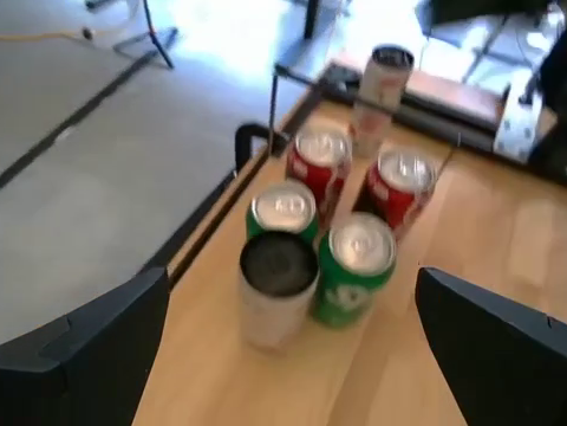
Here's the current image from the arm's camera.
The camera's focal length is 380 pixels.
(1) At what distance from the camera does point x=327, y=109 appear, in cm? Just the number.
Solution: 66.5
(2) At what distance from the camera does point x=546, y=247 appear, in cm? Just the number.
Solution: 53.7
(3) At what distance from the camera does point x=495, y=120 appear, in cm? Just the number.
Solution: 66.0
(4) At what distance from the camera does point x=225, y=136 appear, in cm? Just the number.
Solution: 178.7
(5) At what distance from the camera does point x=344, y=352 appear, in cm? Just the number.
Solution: 38.4
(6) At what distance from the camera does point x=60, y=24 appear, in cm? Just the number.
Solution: 225.0
